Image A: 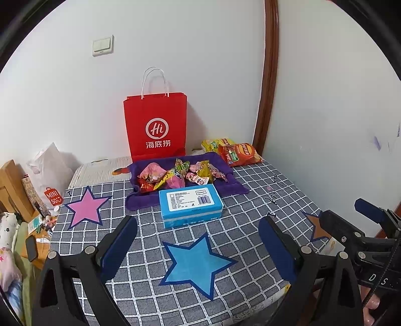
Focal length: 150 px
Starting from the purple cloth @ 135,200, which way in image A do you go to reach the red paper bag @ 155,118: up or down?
Up.
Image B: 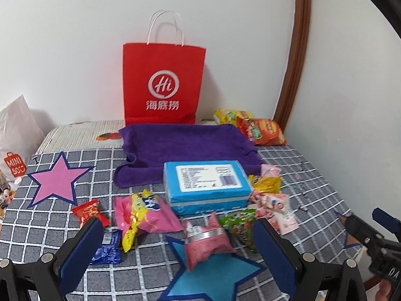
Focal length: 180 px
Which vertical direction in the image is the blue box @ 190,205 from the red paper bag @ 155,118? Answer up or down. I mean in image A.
Down.
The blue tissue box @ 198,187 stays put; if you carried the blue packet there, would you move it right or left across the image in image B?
Right.
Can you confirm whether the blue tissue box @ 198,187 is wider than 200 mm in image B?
No.
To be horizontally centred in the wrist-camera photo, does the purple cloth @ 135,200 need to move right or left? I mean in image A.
Right.
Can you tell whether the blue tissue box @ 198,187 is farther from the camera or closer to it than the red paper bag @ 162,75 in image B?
Closer.
